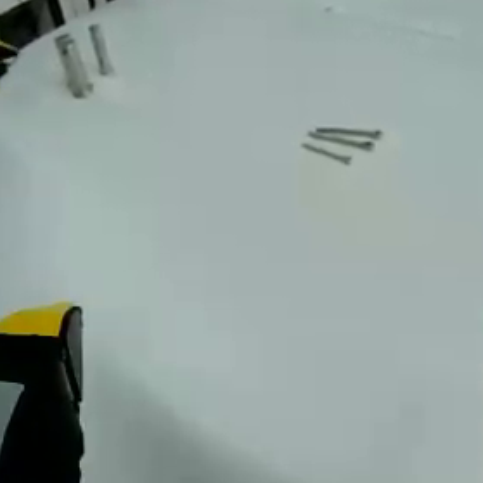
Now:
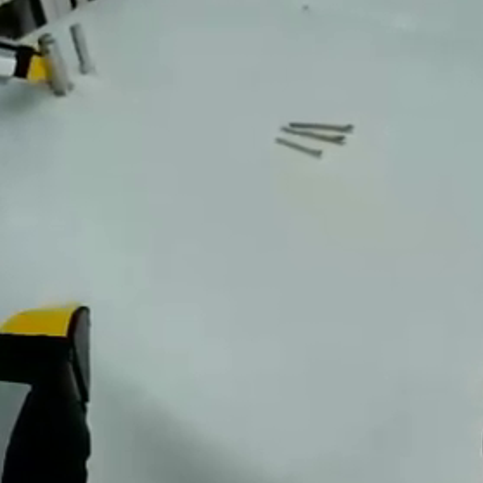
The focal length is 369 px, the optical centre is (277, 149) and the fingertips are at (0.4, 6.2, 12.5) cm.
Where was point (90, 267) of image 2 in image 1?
[105, 269]
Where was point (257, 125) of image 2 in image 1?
[279, 131]
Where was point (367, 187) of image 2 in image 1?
[394, 195]
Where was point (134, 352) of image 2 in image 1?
[141, 352]
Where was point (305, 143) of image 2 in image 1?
[332, 149]
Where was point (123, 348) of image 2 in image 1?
[132, 349]
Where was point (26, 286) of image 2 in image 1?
[39, 285]
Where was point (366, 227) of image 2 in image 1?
[392, 236]
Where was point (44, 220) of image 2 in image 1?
[59, 222]
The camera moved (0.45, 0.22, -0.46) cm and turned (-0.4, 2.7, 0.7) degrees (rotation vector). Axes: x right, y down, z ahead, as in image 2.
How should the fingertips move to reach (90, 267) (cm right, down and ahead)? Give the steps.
Same point in image 1: (105, 269)
Lens distortion: too large to triangulate
Depth by eye ~ 20.3 cm
Right of the camera ~ -11.8 cm
Down from the camera ~ 7.5 cm
From the fingertips = (right, down, depth) - fingertips = (-11.8, 7.5, 20.3) - (0.4, 6.2, 12.5) = (-12.2, 1.3, 7.8) cm
Would the fingertips close on that exact spot? no
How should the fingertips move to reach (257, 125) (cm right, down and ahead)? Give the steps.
Same point in image 1: (279, 131)
Lens distortion: small
With the camera's turn undone = (279, 131) rotated by (0.4, -2.7, -0.7) degrees = (261, 128)
Disparity in x = 261 - 257 = 4 px, too small to triangulate
Depth by eye ~ 30.8 cm
Right of the camera = (x - centre x) * depth / focal length = (257 - 277) * 30.8 / 369 = -1.7 cm
Down from the camera = (y - centre y) * depth / focal length = (125 - 149) * 30.8 / 369 = -2.0 cm
From the fingertips = (right, down, depth) - fingertips = (-1.7, -2.0, 30.8) - (0.4, 6.2, 12.5) = (-2.1, -8.2, 18.3) cm
Would the fingertips close on that exact spot? no
